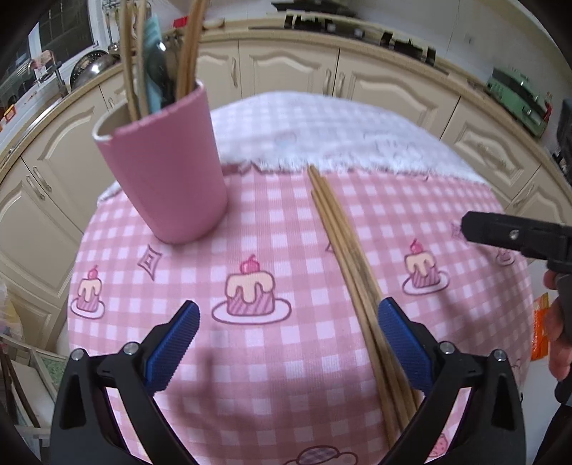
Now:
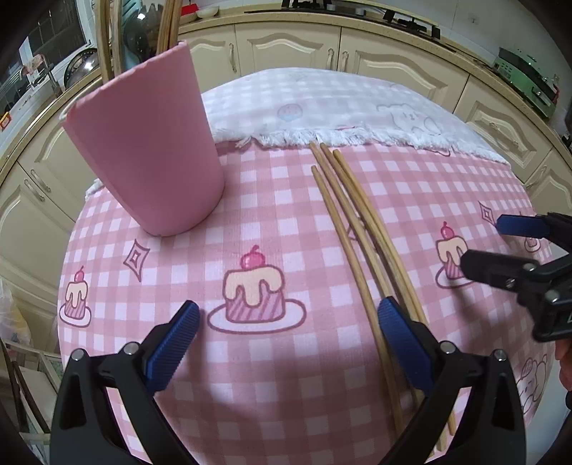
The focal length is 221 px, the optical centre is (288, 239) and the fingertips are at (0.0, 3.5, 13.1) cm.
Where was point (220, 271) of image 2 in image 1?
[223, 274]
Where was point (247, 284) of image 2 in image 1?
[245, 285]
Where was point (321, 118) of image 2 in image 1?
[312, 146]
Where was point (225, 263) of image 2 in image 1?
[227, 267]
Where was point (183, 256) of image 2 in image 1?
[192, 261]
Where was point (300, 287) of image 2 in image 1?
[287, 289]
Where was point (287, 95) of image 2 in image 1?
[284, 122]
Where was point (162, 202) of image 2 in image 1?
[179, 215]
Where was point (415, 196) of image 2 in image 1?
[389, 216]
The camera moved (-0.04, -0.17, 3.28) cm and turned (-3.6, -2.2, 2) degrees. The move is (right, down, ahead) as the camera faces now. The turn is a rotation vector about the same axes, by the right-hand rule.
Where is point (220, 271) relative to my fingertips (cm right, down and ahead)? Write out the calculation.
In image 1: (223, 274)
Lens distortion: small
Corrected for the turn = (223, 274) rotated by (3.6, 2.2, -2) degrees = (234, 262)
Parallax in x = 234 - 220 = 14 px
Pixels from centre = 234 - 288 = -54 px
Depth = (focal length · move right - pixels from centre · move ahead) / parallax = (221 · (-0.04) - (-54) · 3.28) / 14 = (-8.84 - (-177.12)) / 14 = 168.28 / 14 = 12.0 cm
Right of the camera = (x - centre x) · depth / focal length = (220 - 288) · 12.0 / 221 = -3.7 cm
Down from the camera = (y - centre y) · depth / focal length = (271 - 239) · 12.0 / 221 = 1.7 cm
From the fingertips = (right, down, depth) - fingertips = (-3.7, 1.7, 12.0) - (0.0, 3.5, 13.1) = (-3.7, -1.8, -1.1) cm
Between the fingers? no
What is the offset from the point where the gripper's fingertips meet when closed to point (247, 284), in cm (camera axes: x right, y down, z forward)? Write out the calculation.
In image 1: (245, 285)
Lens distortion: small
Corrected for the turn = (245, 285) rotated by (3.6, 2.2, -2) degrees = (256, 272)
Parallax in y = 272 - 284 = -12 px
Pixels from centre = 272 - 239 = 33 px
Depth = (focal length · move down - pixels from centre · move ahead) / parallax = (221 · (-0.17) - 33 · 3.28) / (-12) = (-37.57 - 108.24) / (-12) = -145.81 / (-12) = 12.2 cm
Right of the camera = (x - centre x) · depth / focal length = (247 - 288) · 12.2 / 221 = -2.3 cm
Down from the camera = (y - centre y) · depth / focal length = (284 - 239) · 12.2 / 221 = 2.5 cm
From the fingertips = (right, down, depth) - fingertips = (-2.3, 2.5, 12.2) - (0.0, 3.5, 13.1) = (-2.3, -1.0, -0.9) cm
Between the fingers? maybe
